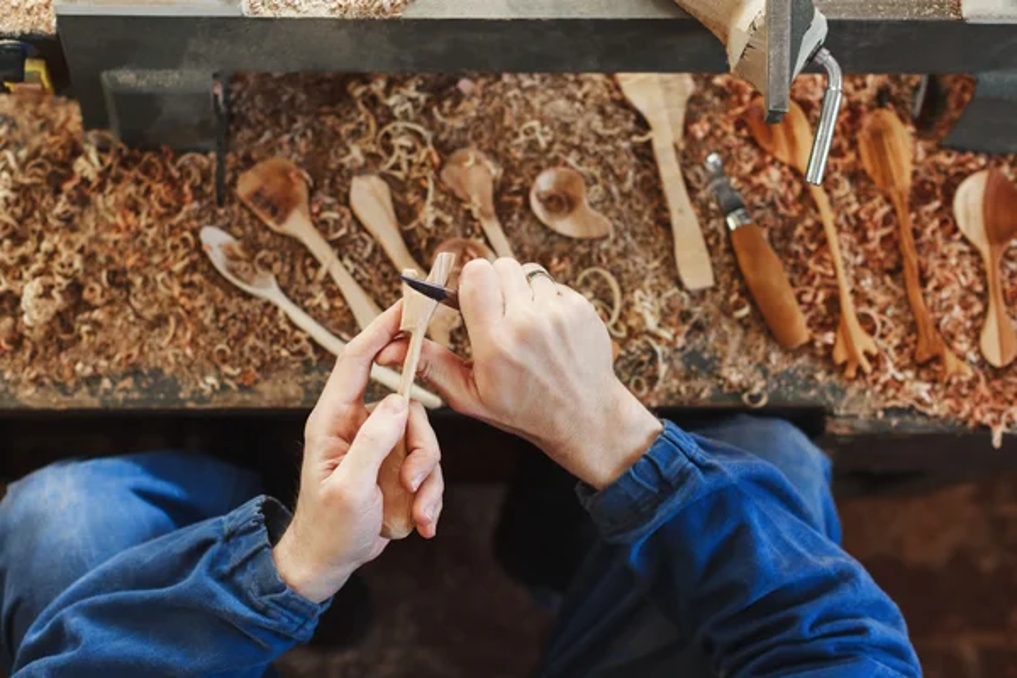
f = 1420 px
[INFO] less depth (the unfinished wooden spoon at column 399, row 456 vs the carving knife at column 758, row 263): The unfinished wooden spoon.
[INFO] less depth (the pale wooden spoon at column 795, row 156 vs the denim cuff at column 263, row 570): The denim cuff.
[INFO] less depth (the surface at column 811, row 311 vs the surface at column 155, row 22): The surface at column 155, row 22.
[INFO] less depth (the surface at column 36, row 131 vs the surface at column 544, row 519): The surface at column 36, row 131.
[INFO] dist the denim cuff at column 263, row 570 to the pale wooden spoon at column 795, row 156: 537 mm.
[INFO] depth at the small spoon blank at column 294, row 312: 1092 mm.
